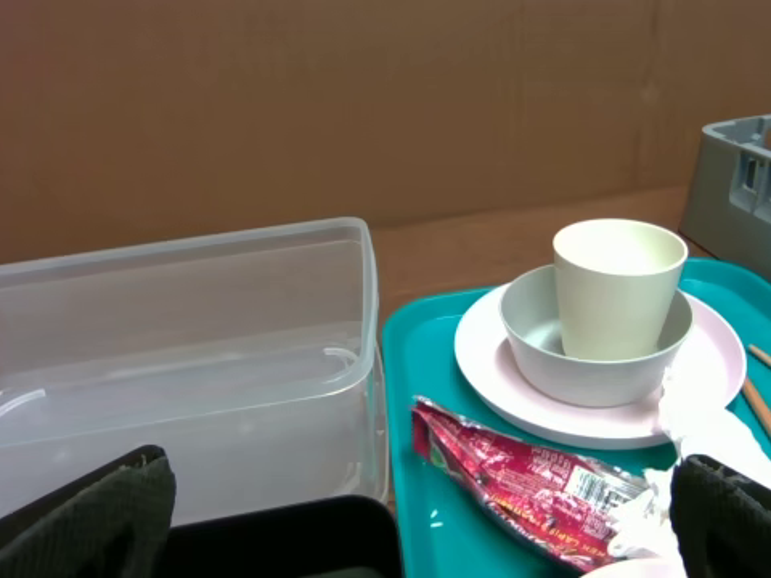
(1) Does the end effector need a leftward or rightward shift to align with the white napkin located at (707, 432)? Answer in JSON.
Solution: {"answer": "right"}
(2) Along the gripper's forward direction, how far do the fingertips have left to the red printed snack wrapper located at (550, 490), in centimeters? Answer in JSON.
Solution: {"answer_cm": 11.8}
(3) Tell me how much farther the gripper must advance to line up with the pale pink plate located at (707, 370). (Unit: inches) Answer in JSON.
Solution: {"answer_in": 8.1}
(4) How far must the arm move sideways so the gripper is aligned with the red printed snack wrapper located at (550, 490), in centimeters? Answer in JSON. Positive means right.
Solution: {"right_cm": 6.3}
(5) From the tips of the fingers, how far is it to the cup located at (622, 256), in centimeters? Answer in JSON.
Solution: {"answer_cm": 27.2}
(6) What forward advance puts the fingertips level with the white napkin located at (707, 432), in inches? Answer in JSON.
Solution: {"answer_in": 5.3}
